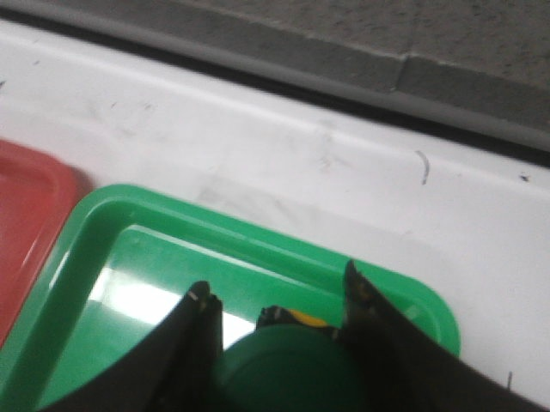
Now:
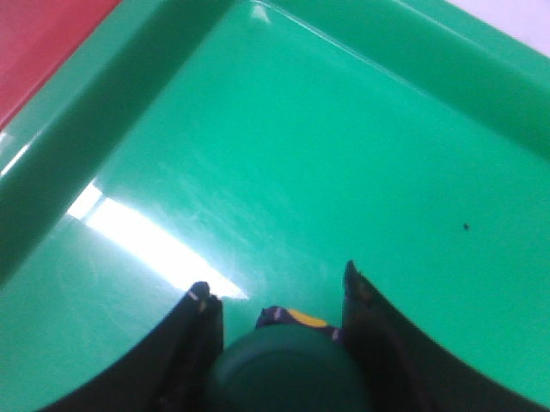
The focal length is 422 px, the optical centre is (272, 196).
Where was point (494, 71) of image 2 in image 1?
[284, 253]
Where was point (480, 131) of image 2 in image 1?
[297, 280]
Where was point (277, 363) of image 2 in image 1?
moved
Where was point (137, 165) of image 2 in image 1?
[75, 363]
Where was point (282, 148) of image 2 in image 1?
hidden
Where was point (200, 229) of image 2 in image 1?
hidden
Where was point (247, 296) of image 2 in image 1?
out of view
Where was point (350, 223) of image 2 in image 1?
hidden
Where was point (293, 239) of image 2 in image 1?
hidden
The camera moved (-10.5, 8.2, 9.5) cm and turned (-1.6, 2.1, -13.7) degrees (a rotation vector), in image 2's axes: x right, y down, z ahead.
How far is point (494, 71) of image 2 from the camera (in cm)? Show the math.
In image 1: (284, 253)
Lens distortion: small
Corrected for the turn = (284, 253) rotated by (1.6, -2.1, 13.7) degrees = (256, 241)
Parallax in x = 256 - 494 = -238 px
Pixels from centre = 256 - 272 = -16 px
Depth = (focal length × move right - pixels from centre × move ahead) / parallax = (422 × (-10.5) - (-16) × 9.5) / (-238) = (-4431 - (-152)) / (-238) = -4279 / (-238) = 18.0 cm
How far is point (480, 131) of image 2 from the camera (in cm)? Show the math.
In image 1: (297, 280)
Lens distortion: small
Corrected for the turn = (297, 280) rotated by (1.6, -2.1, 13.7) degrees = (262, 270)
Parallax in x = 262 - 480 = -218 px
Pixels from centre = 262 - 272 = -10 px
Depth = (focal length × move right - pixels from centre × move ahead) / parallax = (422 × (-10.5) - (-10) × 9.5) / (-218) = (-4431 - (-95)) / (-218) = -4336 / (-218) = 19.9 cm
